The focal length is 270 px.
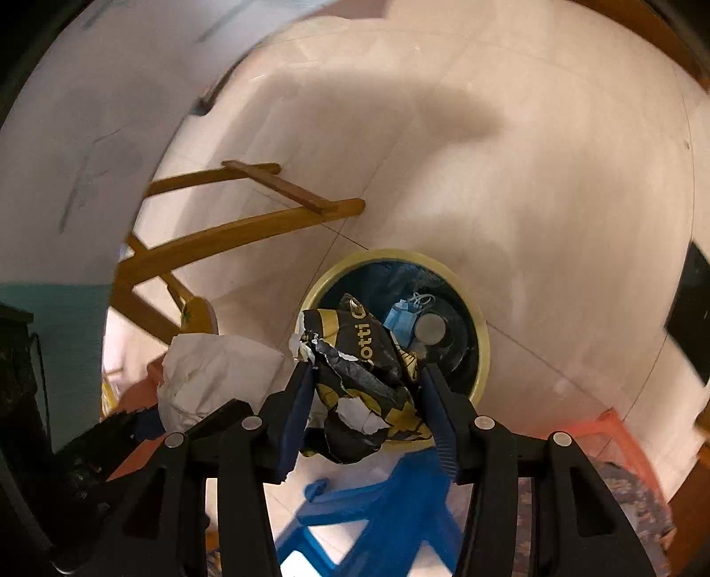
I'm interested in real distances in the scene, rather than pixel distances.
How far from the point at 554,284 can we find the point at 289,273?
66.3 centimetres

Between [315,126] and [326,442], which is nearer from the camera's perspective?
[326,442]

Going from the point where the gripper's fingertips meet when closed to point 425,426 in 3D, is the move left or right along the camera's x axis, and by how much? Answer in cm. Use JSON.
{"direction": "right", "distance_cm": 2.4}

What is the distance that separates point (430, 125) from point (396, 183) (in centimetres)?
19.8

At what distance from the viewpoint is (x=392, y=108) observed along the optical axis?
627mm

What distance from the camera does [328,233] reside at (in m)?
0.68

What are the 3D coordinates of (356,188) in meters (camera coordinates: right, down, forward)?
(-0.023, -0.301, 0.657)

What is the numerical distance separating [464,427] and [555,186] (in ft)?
2.14

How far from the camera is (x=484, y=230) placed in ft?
1.77

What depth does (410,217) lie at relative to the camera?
23.72 inches

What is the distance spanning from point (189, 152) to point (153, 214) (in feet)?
1.33

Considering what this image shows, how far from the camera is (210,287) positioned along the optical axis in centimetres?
86.2

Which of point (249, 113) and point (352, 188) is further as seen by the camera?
point (249, 113)

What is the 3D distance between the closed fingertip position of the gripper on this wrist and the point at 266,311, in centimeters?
68.9

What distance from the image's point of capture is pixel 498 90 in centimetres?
51.2

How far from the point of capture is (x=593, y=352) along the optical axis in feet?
1.42

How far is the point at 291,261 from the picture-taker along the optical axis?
72.3 centimetres

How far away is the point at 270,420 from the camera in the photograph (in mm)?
78

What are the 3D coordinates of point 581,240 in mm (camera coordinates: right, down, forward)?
(484, -144, 452)

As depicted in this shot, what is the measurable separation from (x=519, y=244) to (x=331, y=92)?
77.2 cm

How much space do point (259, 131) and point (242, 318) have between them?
0.71m

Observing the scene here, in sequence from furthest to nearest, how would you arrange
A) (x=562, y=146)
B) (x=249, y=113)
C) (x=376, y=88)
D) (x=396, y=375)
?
(x=249, y=113)
(x=376, y=88)
(x=562, y=146)
(x=396, y=375)

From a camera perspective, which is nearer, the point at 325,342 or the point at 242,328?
the point at 325,342

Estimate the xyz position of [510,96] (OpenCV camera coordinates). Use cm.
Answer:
(39.8, -57.1, 50.2)

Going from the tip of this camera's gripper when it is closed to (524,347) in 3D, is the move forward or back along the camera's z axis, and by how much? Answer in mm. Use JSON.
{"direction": "forward", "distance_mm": 370}

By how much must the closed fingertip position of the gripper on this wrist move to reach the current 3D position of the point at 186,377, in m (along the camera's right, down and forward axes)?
(-0.135, 0.018, 0.036)

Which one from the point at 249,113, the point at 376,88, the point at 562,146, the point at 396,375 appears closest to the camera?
the point at 396,375
